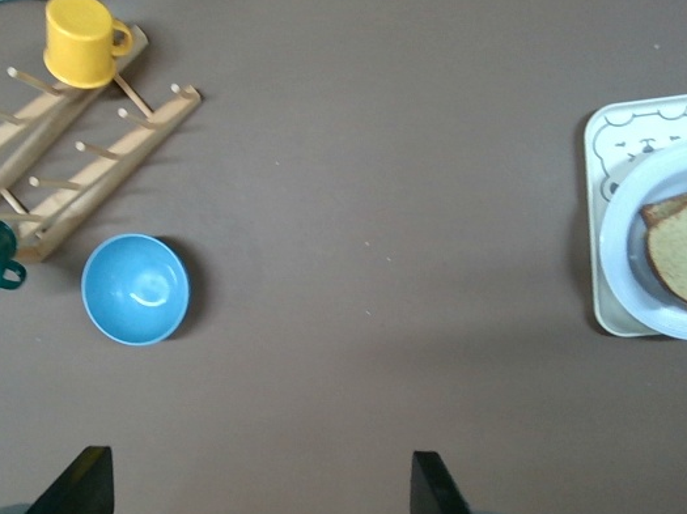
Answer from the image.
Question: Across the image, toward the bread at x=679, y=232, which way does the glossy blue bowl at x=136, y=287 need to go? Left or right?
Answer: Right.

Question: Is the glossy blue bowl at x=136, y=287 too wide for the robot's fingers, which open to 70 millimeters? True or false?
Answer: True.

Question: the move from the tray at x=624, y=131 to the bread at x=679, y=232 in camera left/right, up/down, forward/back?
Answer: Right: 26 millimeters, down: 121 millimeters, back: 49 millimeters.

